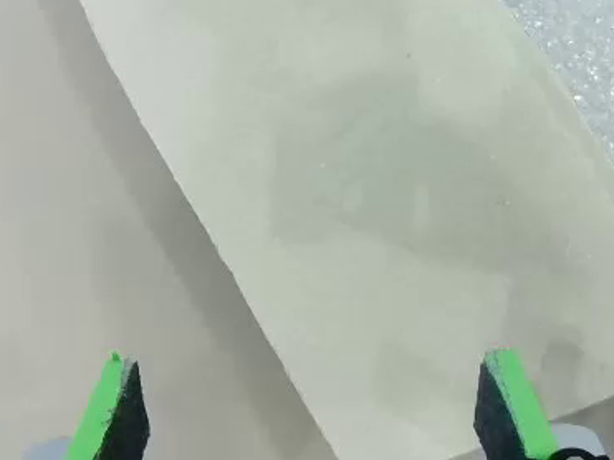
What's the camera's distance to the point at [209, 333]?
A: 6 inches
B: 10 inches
B
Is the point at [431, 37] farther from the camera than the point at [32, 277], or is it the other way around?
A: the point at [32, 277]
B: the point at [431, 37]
A
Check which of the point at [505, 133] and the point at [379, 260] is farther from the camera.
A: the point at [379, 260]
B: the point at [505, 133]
A
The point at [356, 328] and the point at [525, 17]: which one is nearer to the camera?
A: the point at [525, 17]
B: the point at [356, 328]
B
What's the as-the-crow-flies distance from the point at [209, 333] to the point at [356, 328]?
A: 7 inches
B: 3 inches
B
